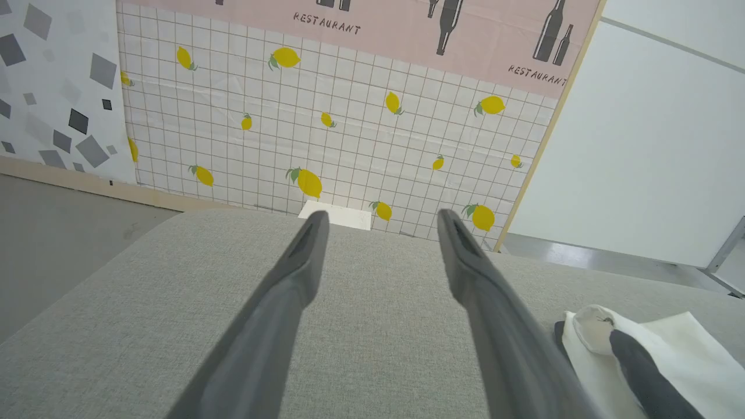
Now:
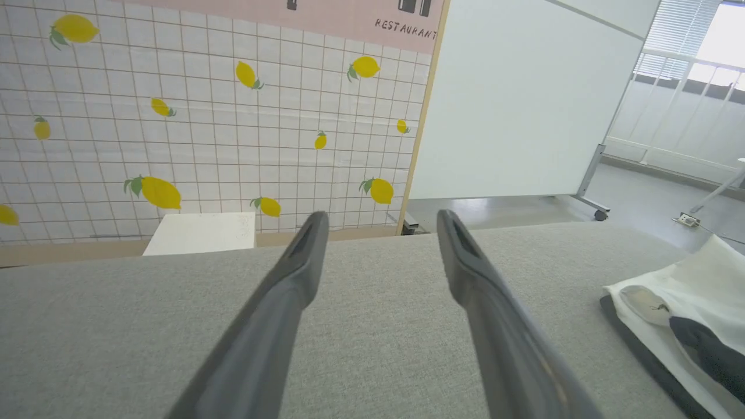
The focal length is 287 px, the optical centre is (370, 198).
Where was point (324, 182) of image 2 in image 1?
[433, 199]
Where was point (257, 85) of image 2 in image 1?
[399, 111]
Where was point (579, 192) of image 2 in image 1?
[710, 267]
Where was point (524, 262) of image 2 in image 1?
[622, 297]
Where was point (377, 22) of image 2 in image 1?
[510, 68]
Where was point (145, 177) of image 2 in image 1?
[302, 169]
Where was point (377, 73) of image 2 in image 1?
[501, 111]
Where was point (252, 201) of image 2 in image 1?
[371, 203]
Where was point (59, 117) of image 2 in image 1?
[259, 117]
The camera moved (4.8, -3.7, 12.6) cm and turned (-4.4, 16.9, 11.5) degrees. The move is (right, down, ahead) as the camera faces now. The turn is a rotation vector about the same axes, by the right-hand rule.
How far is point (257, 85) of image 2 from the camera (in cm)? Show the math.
In image 1: (399, 111)
Lens distortion: small
Without the rotation = (399, 111) rotated by (4.4, -16.9, -11.5) degrees = (292, 88)
Parallax in x = 292 - 257 = 35 px
Pixels from centre = 292 - 370 = -78 px
Depth = (focal length * move right - pixels from centre * move ahead) / parallax = (287 * 4.8 - (-78) * 12.6) / 35 = (1377.6 - (-982.8)) / 35 = 2360.4 / 35 = 67.4 cm
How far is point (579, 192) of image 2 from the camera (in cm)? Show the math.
In image 1: (710, 267)
Lens distortion: too large to triangulate
Depth by eye: about 154.4 cm
